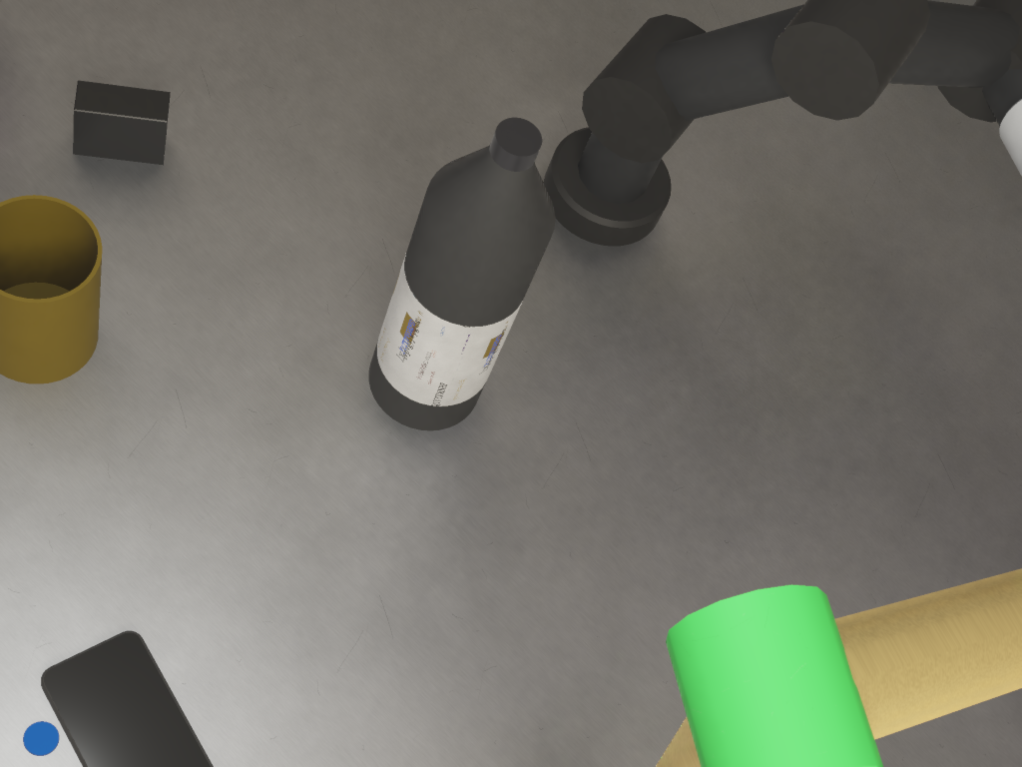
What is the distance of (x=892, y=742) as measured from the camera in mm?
1244

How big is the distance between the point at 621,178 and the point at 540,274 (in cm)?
10.2

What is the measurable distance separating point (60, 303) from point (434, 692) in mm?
373

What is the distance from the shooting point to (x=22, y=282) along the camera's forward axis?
4.115 ft

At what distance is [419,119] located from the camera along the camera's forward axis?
1.426 metres

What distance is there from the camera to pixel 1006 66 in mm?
1288

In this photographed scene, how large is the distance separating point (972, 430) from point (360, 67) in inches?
23.71

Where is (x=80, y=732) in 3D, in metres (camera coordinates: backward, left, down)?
(-1.100, 0.283, 0.229)

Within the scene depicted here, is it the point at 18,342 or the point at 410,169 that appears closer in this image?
the point at 18,342

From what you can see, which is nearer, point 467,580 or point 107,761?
point 107,761

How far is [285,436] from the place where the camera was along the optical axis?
1.250 m

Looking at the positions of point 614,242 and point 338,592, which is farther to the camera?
point 614,242

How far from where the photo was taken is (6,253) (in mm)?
1211

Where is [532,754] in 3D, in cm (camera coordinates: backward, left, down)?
(-117.4, -1.5, 26.0)

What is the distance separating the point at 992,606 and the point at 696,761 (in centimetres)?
15.0

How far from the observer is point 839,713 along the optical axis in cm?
63.1

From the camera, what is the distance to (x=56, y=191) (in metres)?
1.307
